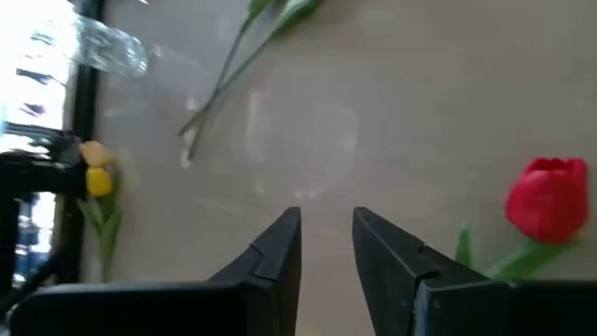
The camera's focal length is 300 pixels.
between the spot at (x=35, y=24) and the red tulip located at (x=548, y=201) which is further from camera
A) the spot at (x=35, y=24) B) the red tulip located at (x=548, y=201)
A) the spot at (x=35, y=24)
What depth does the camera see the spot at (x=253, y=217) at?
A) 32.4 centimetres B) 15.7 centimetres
A) 32.4 centimetres
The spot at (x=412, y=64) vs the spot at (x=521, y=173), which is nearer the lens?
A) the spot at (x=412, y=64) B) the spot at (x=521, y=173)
B) the spot at (x=521, y=173)
